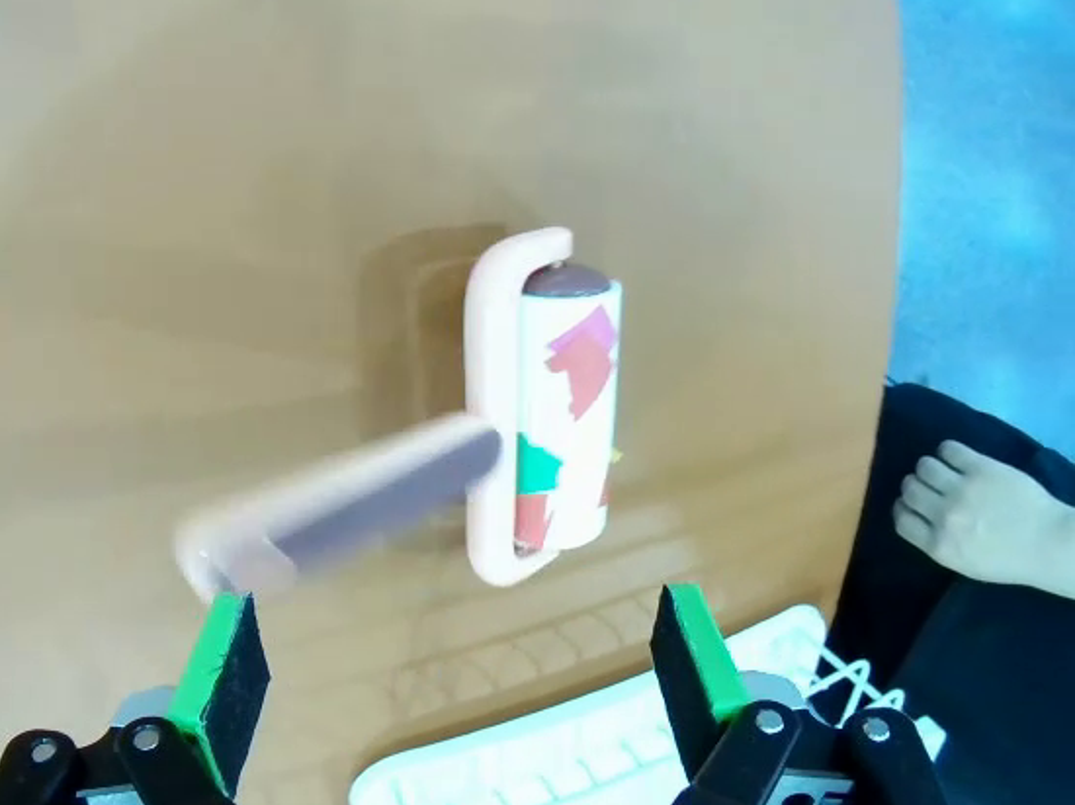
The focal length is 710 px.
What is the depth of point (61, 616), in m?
0.26
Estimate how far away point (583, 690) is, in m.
0.38
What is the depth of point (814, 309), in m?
0.32
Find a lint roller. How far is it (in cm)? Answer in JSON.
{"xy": [542, 313], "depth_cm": 22.6}
